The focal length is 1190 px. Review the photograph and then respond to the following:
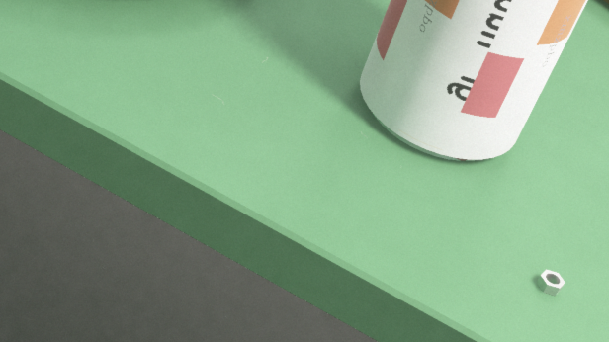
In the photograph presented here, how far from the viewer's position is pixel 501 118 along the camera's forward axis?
544mm

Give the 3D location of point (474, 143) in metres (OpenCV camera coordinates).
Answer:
(0.079, -0.013, 0.550)

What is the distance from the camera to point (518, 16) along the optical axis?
506mm

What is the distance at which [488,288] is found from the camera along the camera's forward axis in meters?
0.50

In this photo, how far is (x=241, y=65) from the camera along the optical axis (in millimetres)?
572

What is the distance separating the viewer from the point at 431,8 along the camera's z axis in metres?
0.52

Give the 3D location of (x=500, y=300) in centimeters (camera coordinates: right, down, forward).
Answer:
(8.1, 5.4, 49.4)

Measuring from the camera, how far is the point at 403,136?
0.55m

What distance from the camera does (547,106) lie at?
626 mm

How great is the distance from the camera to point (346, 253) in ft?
1.60

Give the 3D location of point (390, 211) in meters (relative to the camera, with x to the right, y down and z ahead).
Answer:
(0.037, 0.017, 0.519)

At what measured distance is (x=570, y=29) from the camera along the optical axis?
1.739 feet
